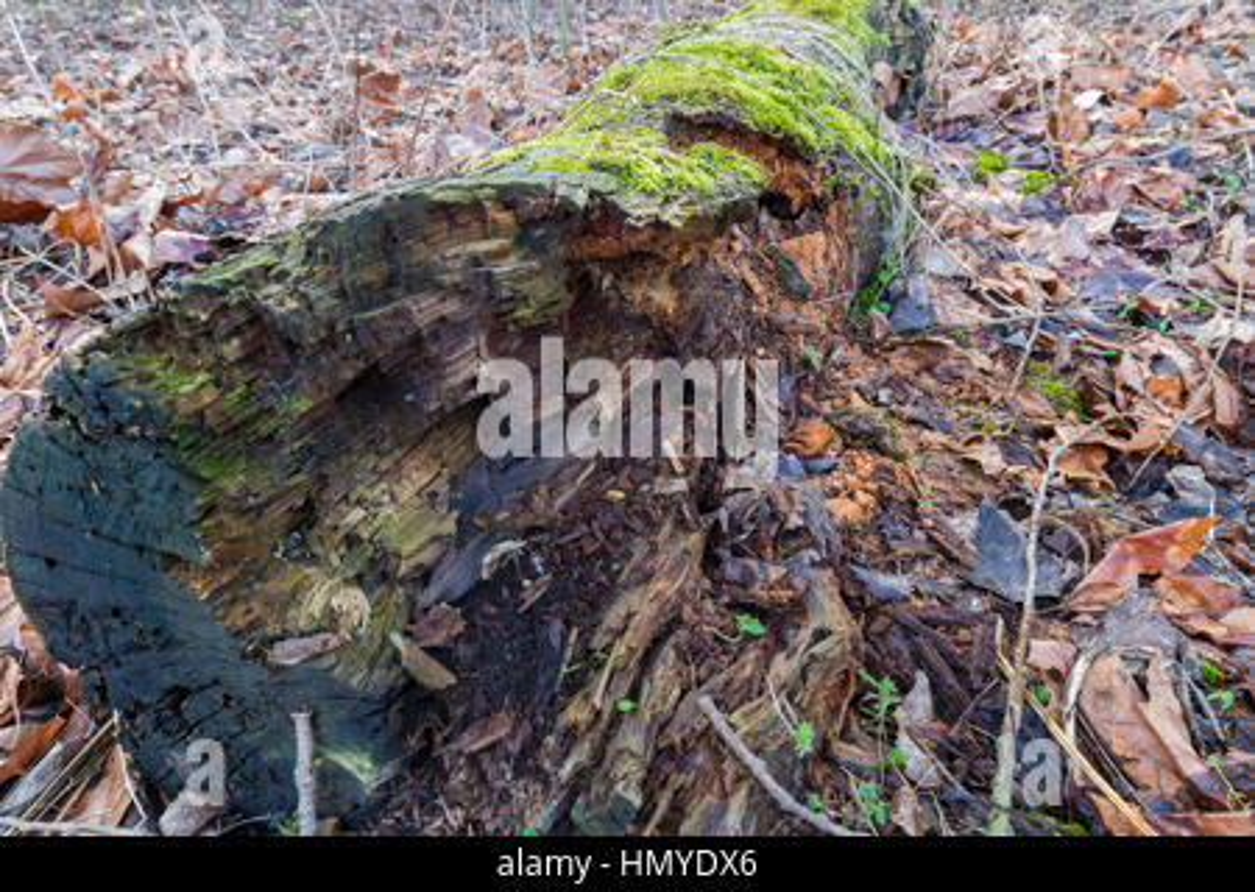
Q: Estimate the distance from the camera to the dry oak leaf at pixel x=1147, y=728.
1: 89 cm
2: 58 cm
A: 2: 58 cm
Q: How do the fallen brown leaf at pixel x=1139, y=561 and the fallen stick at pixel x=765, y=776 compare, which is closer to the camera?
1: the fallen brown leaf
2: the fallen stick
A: 2: the fallen stick
